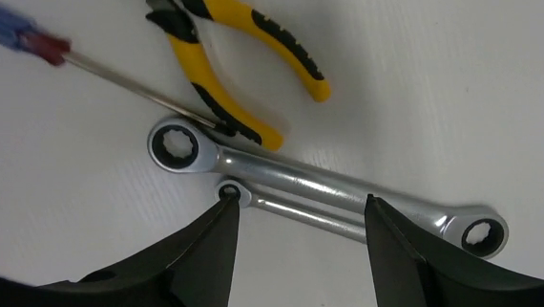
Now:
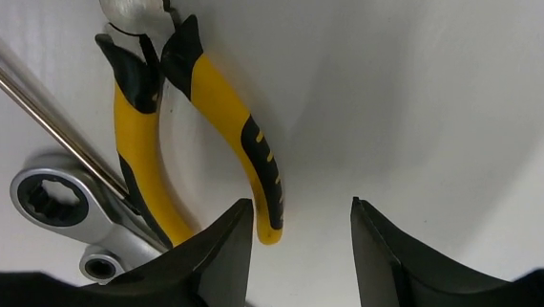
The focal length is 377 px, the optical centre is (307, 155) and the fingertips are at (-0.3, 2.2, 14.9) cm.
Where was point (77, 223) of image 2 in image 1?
[196, 157]
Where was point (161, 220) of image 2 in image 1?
[243, 118]
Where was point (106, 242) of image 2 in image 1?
[221, 167]
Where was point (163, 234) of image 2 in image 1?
[252, 132]
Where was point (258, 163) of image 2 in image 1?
[275, 34]
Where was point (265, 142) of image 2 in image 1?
[272, 20]
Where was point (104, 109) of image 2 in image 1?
[170, 60]
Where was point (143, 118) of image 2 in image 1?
[194, 46]
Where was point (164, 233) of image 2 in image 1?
[252, 131]
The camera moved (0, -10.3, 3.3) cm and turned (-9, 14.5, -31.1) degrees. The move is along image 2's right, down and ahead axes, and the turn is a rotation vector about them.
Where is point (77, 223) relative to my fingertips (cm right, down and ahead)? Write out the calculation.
In image 1: (196, 157)
Lens distortion: small
Without the rotation = (196, 157) rotated by (9, -14.5, 31.1) degrees = (117, 3)
Parallax in y = 3 - 223 = -220 px
Pixels from centre = 3 - 155 = -152 px
Depth = (focal length * move down - pixels from centre * move ahead) / parallax = (377 * (-10.3) - (-152) * 3.3) / (-220) = (-3883.1 - (-501.6)) / (-220) = -3381.5 / (-220) = 15.4 cm
Right of the camera = (x - centre x) * depth / focal length = (77 - 307) * 15.4 / 377 = -9.4 cm
Down from the camera = (y - centre y) * depth / focal length = (223 - 155) * 15.4 / 377 = 2.8 cm
From the fingertips = (right, down, depth) - fingertips = (-9.4, 2.8, 15.4) - (-0.3, 2.2, 14.9) = (-9.1, 0.6, 0.5) cm
Between the fingers? no
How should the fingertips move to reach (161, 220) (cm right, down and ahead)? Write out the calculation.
In image 1: (243, 118)
Lens distortion: small
Without the rotation = (243, 118) rotated by (9, -14.5, 31.1) degrees = (188, -4)
Parallax in y = -4 - 220 = -224 px
Pixels from centre = -4 - 155 = -159 px
Depth = (focal length * move down - pixels from centre * move ahead) / parallax = (377 * (-10.3) - (-159) * 3.3) / (-224) = (-3883.1 - (-524.7)) / (-224) = -3358.4 / (-224) = 15.0 cm
Right of the camera = (x - centre x) * depth / focal length = (161 - 307) * 15.0 / 377 = -5.8 cm
Down from the camera = (y - centre y) * depth / focal length = (220 - 155) * 15.0 / 377 = 2.6 cm
From the fingertips = (right, down, depth) - fingertips = (-5.8, 2.6, 15.0) - (-0.3, 2.2, 14.9) = (-5.5, 0.4, 0.1) cm
Between the fingers? no
